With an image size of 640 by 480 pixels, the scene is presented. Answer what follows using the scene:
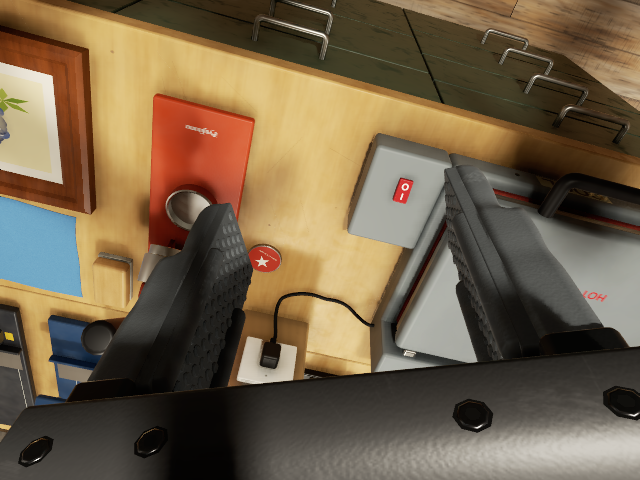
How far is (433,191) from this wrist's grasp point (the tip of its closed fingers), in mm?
472

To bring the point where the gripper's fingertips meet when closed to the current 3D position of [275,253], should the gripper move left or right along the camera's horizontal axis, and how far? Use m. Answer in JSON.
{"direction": "left", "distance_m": 0.077}

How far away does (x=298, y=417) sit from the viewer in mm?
63

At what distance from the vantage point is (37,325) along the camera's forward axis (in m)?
0.88

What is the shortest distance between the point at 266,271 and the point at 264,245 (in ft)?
0.17

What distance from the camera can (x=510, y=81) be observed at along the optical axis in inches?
34.02

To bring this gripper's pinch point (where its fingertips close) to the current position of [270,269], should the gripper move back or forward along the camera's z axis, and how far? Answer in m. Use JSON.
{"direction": "forward", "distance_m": 0.600}

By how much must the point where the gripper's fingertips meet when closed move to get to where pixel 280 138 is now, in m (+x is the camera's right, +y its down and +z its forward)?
(-0.060, -0.131, 0.471)

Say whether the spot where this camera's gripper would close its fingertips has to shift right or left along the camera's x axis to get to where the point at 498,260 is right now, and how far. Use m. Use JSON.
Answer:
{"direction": "right", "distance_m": 0.031}

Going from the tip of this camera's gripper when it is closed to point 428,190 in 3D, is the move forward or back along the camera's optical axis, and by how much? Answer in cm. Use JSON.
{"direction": "forward", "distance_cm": 44.6}

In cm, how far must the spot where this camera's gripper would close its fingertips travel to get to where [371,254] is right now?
58.2

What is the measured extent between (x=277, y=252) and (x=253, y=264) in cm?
4.8

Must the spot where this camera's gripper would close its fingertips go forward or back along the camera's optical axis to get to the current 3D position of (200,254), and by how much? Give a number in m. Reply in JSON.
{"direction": "back", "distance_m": 0.028}

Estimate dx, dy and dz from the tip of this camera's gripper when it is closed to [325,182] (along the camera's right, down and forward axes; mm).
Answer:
(1, -76, 506)

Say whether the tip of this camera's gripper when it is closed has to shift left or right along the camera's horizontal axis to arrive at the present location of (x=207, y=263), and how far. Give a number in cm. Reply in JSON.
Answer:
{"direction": "left", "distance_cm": 3.7}

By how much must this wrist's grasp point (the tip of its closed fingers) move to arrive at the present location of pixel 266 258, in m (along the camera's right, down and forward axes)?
(-0.092, 0.035, 0.586)

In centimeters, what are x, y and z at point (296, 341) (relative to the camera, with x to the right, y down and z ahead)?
(-4.0, 17.1, 78.4)

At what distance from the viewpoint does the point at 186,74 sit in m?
0.58

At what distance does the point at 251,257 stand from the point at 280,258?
0.153 ft

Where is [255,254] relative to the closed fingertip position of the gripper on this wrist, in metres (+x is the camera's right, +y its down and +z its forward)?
(-0.109, 0.029, 0.583)
